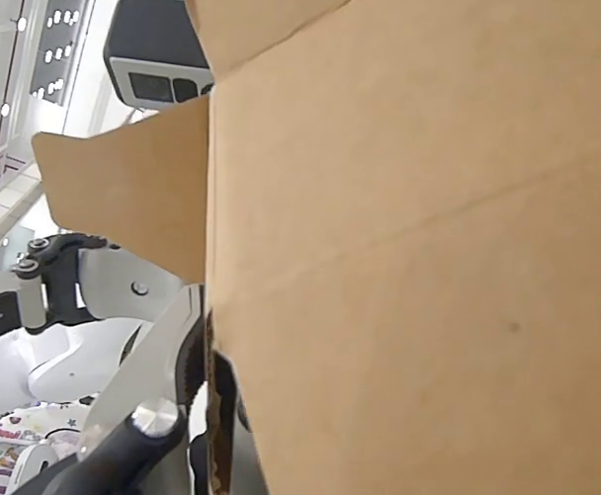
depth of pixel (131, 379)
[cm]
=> 9.0 centimeters
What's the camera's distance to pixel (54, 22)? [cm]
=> 593.3 centimeters
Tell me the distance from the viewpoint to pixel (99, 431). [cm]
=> 7.9 centimeters
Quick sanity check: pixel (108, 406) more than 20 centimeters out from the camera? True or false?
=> false
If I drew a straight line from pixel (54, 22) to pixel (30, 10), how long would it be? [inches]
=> 14.3 inches
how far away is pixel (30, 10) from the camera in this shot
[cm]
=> 587.3 centimeters
